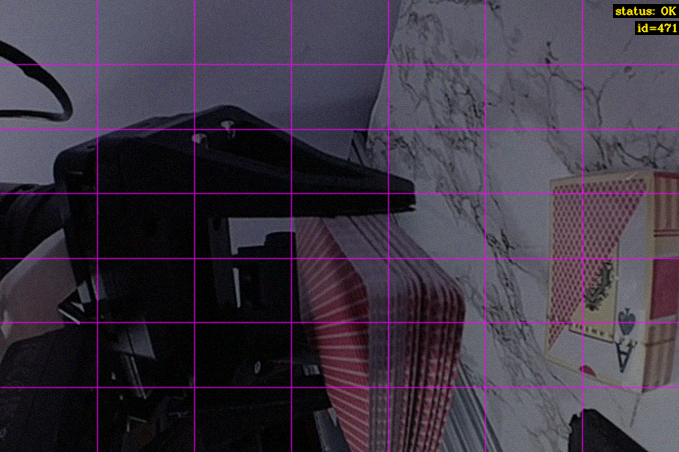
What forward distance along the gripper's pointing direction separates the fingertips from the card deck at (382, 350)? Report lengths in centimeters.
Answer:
0.9 centimetres
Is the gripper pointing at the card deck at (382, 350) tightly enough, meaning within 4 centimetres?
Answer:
yep
